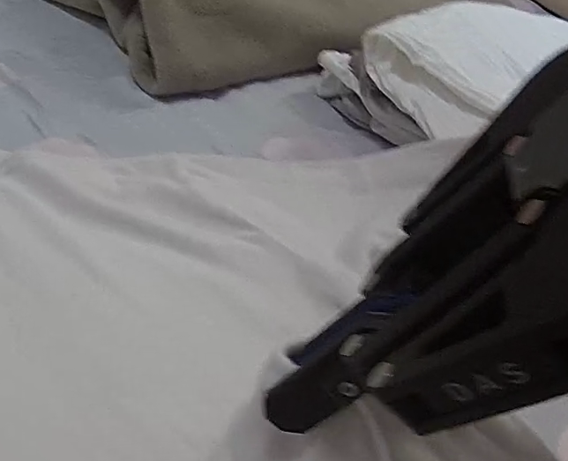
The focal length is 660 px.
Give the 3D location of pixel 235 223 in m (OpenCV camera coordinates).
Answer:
(-0.030, -0.004, 0.406)

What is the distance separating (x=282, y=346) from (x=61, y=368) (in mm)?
118

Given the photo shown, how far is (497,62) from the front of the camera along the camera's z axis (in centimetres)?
49.0

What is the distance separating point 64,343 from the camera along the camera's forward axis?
0.317 meters

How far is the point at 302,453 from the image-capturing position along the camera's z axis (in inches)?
11.98

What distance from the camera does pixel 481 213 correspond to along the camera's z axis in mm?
183

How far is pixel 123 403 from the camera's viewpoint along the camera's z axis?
299 millimetres

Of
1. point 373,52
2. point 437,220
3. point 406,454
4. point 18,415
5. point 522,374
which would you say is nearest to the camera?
point 522,374

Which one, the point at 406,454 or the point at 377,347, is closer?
the point at 377,347

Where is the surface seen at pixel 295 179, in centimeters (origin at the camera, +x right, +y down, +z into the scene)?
(0.8, -3.4, 43.8)

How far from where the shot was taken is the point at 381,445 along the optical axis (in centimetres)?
31.9

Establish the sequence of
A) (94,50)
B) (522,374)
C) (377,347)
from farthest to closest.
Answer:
(94,50)
(377,347)
(522,374)

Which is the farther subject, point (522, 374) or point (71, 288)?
point (71, 288)

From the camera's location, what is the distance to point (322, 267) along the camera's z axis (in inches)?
15.34

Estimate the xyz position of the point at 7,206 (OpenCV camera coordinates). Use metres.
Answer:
(-0.168, -0.018, 0.379)

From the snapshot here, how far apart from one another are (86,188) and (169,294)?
0.326 ft

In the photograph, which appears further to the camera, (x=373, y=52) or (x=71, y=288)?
(x=373, y=52)

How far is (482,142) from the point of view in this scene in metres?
0.200

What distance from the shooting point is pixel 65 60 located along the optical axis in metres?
0.542

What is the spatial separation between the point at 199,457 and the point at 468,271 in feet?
0.626

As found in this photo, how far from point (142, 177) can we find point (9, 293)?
128 mm

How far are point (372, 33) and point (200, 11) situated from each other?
144 mm

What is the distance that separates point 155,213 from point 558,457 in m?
0.287
